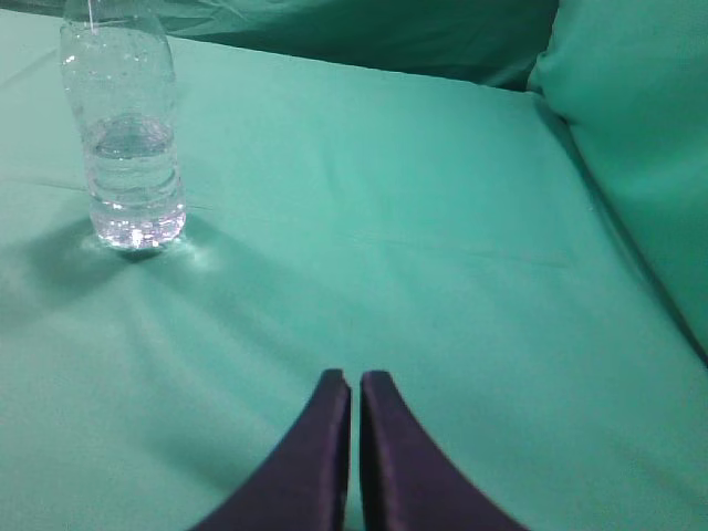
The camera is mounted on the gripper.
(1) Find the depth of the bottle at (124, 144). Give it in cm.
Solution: Approximately 30.8 centimetres.
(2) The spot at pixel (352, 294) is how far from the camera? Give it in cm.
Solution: The spot at pixel (352, 294) sits about 35.4 centimetres away.
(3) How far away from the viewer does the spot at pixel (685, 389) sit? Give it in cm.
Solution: Estimated at 32.6 centimetres.
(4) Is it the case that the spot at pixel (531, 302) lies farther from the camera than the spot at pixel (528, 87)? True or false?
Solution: false
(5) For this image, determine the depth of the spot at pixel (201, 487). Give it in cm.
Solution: 24.8 centimetres, roughly.
